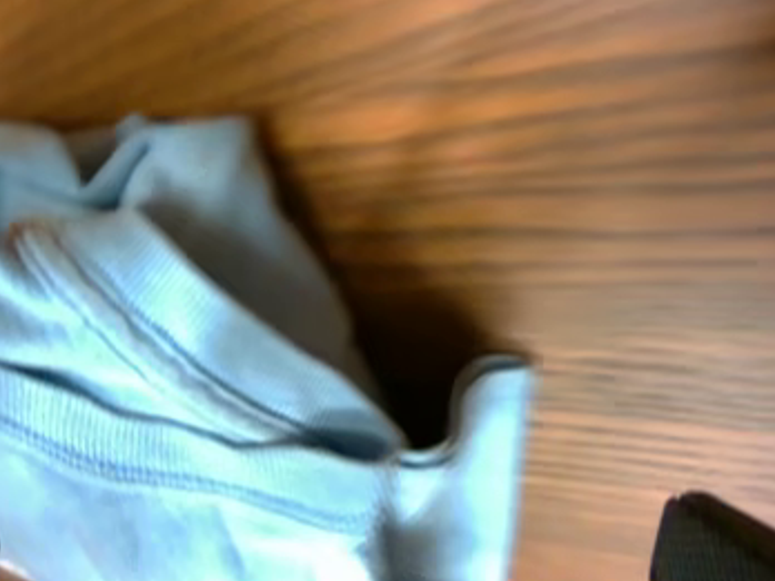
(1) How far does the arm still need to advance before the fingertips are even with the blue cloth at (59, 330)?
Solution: 56 mm
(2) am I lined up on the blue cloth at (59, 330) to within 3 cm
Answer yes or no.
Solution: no
